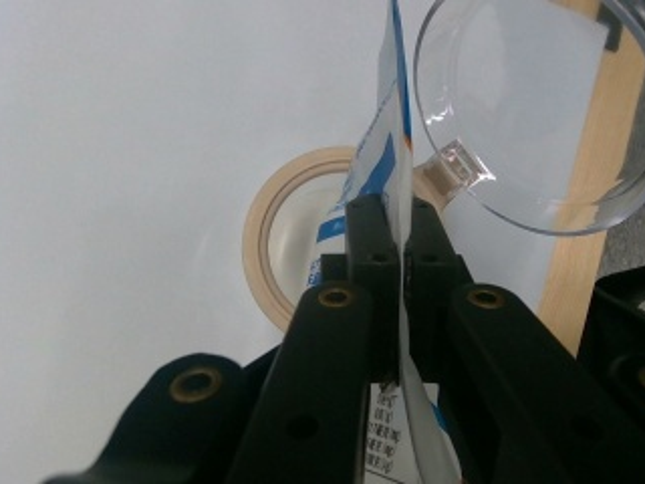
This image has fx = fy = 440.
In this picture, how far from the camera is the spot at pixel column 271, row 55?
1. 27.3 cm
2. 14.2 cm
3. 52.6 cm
1
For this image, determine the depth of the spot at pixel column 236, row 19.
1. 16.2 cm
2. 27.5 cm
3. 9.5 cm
2
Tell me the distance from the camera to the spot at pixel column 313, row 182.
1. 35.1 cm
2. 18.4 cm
2
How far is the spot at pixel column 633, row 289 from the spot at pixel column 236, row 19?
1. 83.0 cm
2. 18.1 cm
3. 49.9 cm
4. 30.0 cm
3
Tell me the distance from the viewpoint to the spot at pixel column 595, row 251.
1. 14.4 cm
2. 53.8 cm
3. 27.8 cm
3
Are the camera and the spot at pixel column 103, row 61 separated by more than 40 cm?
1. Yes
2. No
2
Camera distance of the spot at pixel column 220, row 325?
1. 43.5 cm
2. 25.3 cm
2
